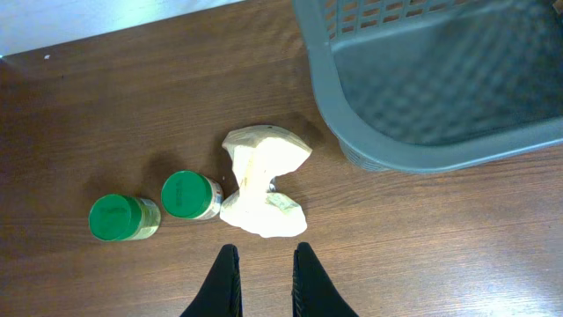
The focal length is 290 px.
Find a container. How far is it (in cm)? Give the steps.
Location: (124, 219)
Edge pixels: (124, 195), (124, 239)
Apparent size = 239 - 195 = 44 px
Real size: about 6.2 cm
Distance = focal length * real size / apparent size = 290 * 6.2 / 44 = 40.9 cm
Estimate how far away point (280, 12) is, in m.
0.539
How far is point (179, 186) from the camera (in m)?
0.397
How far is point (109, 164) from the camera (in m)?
0.514
